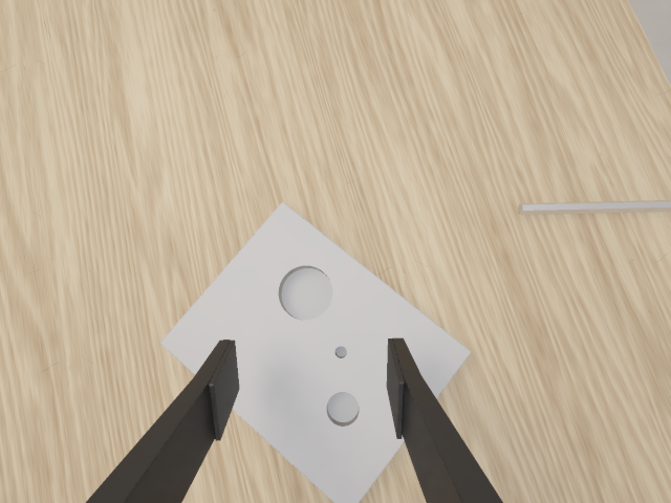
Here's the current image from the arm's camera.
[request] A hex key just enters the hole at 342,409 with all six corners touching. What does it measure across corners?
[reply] 0.6 inches.
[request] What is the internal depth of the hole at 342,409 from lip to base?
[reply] 0.3 inches.
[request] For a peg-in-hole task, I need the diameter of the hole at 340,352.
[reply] 0.2 inches.
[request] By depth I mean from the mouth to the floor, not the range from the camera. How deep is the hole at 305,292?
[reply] 0.3 inches.
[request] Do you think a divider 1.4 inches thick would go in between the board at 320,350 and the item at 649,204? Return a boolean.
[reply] True
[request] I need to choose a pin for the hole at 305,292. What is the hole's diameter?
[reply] 1.0 inches.
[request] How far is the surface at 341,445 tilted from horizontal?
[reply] 0°.
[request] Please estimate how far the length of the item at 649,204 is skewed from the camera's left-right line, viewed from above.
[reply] 1°.
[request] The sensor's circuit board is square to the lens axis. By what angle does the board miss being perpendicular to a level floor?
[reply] 79°.
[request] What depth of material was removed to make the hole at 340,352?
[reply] 0.3 inches.
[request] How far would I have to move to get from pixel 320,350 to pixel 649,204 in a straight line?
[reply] 7.2 inches.
